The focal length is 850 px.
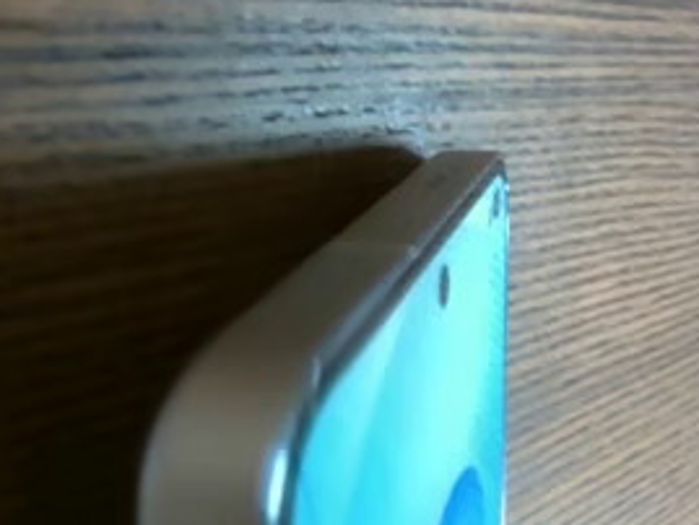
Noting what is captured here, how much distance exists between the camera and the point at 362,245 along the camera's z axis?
66mm

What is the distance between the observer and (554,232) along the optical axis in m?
0.119

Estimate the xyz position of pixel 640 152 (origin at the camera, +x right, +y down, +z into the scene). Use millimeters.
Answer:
(45, -17, 130)

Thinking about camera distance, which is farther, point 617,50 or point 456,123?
point 617,50

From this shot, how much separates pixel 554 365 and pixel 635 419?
32 millimetres

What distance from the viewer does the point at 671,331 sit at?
14.9cm

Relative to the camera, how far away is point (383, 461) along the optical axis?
2.14 inches

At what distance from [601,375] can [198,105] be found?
0.086 meters

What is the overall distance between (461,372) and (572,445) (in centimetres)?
6.9

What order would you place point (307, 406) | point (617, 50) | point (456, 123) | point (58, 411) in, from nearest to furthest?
point (307, 406) → point (58, 411) → point (456, 123) → point (617, 50)

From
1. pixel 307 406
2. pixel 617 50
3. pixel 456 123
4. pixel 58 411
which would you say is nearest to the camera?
pixel 307 406

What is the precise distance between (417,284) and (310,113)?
3.1 cm

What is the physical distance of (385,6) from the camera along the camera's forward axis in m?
0.091

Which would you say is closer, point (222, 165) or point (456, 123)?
point (222, 165)

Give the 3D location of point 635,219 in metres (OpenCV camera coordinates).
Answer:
(0.046, -0.007, 0.133)

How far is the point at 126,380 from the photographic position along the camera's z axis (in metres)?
0.077

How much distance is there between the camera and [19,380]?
0.071 meters

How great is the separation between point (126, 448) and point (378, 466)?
0.112 feet

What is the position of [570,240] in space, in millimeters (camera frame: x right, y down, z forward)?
(32, -3, 122)

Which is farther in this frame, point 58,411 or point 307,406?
point 58,411

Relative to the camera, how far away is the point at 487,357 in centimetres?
8.5

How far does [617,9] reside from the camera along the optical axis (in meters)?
0.119
